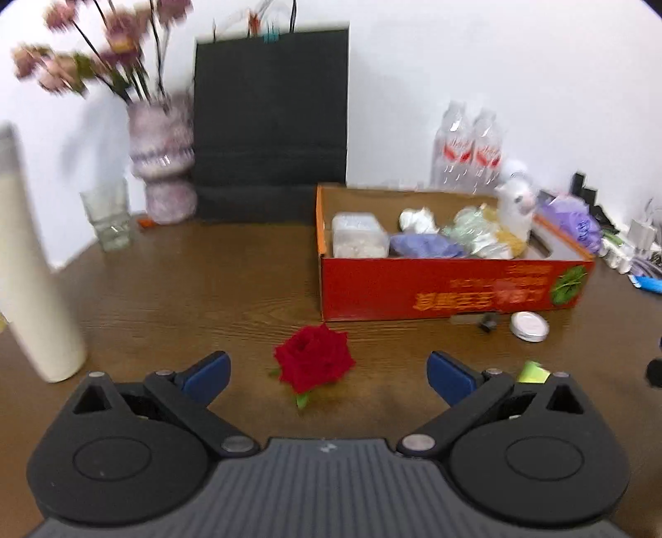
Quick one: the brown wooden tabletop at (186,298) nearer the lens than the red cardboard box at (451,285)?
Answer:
No
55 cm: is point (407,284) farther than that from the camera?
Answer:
No
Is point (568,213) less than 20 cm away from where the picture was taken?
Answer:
No
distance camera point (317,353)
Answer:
21.2 cm, roughly.
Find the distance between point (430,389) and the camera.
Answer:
Around 21.7 cm.
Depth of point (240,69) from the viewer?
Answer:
Looks like 37.7 cm.
